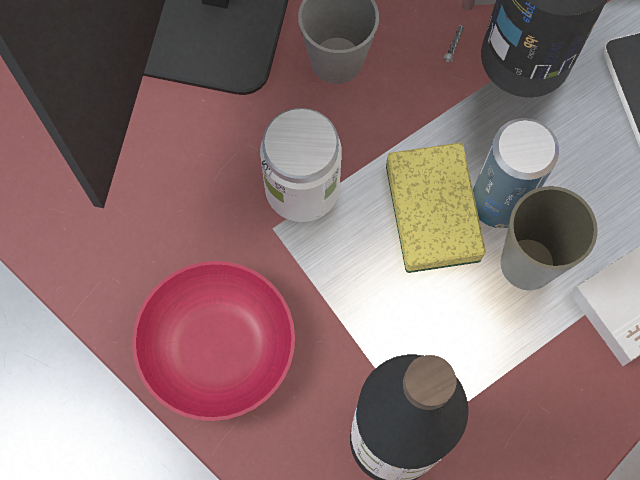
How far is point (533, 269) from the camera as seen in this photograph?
849mm

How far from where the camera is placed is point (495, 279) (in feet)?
3.08

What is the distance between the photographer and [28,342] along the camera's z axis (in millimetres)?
1560

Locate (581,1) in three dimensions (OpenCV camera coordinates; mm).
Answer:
(206, -188, 824)

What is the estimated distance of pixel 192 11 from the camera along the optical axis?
1006 millimetres

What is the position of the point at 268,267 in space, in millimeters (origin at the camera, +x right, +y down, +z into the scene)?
(-46, 25, 941)

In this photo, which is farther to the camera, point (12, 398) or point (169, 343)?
point (12, 398)

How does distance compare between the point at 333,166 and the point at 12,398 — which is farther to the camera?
the point at 12,398

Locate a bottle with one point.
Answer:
(408,417)

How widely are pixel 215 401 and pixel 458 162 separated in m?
0.30

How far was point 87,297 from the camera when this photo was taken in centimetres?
93.2

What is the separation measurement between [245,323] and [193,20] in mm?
301

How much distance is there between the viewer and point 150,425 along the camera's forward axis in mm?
1524

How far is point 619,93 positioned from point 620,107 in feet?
0.04

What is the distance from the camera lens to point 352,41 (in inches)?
39.42

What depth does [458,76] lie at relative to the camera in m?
1.00

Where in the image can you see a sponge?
(434,207)

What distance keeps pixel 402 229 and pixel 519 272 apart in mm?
110
